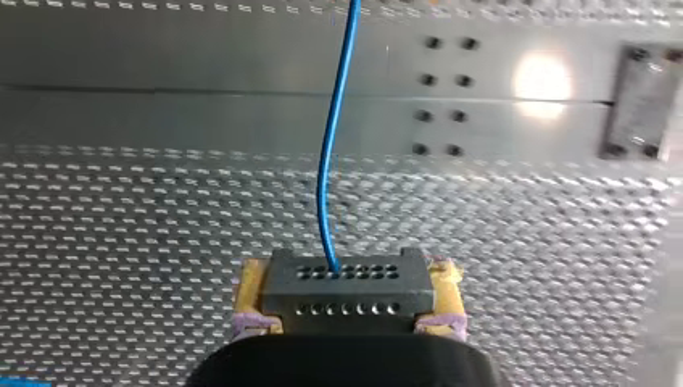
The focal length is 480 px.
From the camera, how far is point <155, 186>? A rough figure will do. 46cm.
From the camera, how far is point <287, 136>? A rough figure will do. 45cm.
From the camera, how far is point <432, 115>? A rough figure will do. 44cm.
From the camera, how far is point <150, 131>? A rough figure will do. 45cm.
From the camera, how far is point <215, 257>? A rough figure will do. 48cm.
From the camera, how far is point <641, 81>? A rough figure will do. 42cm.
